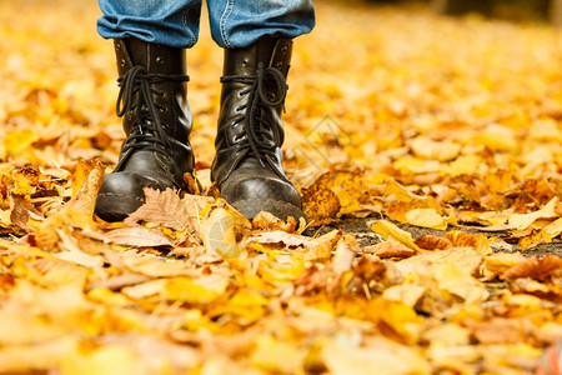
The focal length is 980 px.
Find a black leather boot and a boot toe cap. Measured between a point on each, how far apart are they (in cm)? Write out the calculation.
Black leather boot: at (255, 131), depth ≈ 135.0 cm
Boot toe cap: at (264, 198), depth ≈ 126.6 cm
Offset in the image plane ≈ 9.1 cm
Depth offset = 135.0 − 126.6 = 8.4 cm
Distance = √(offset in the image plane² + depth offset²) = √(9.1² + 8.4²) = 12.4 cm
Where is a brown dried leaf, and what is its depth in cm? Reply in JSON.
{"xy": [139, 236], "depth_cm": 118.7}
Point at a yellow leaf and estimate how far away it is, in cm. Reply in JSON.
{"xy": [195, 289], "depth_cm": 101.6}
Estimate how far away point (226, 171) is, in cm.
134.2
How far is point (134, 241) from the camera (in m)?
1.178
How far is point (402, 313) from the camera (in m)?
0.995
